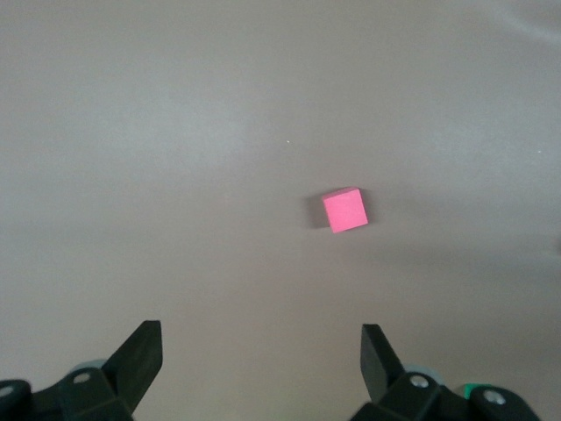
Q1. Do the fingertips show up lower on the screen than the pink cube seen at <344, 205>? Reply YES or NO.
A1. YES.

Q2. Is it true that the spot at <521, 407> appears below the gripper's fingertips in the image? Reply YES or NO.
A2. YES.

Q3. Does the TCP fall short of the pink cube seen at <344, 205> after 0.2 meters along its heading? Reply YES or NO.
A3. YES

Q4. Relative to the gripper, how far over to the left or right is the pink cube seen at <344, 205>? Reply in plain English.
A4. Laterally, the pink cube seen at <344, 205> lies away from the gripper tips by 110 millimeters to the right.

